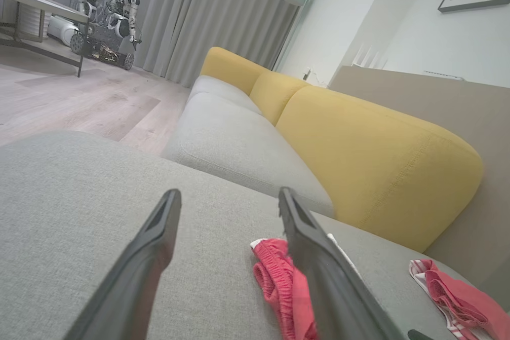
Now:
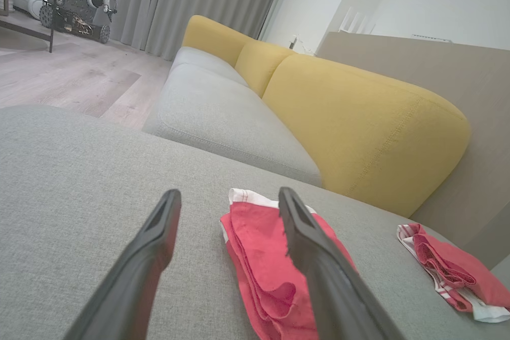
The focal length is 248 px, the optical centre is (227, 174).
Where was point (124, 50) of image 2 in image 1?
[146, 76]
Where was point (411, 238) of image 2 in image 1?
[423, 274]
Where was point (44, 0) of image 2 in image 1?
[76, 29]
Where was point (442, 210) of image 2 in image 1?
[457, 245]
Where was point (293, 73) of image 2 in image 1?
[307, 104]
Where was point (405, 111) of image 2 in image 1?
[417, 146]
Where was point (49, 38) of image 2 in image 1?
[78, 64]
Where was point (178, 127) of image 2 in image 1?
[197, 155]
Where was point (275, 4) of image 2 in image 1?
[290, 38]
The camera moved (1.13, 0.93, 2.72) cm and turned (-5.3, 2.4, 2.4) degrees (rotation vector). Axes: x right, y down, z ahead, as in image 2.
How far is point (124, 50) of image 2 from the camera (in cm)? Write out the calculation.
In image 1: (146, 76)
Lens distortion: small
Corrected for the turn = (146, 76) rotated by (5.3, -2.4, -2.4) degrees = (126, 51)
Parallax in x = 126 - 124 = 2 px, too small to triangulate
Depth by eye ≈ 288.1 cm
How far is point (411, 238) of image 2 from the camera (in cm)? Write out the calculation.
In image 1: (423, 274)
Lens distortion: too large to triangulate
Depth by eye ≈ 43.8 cm
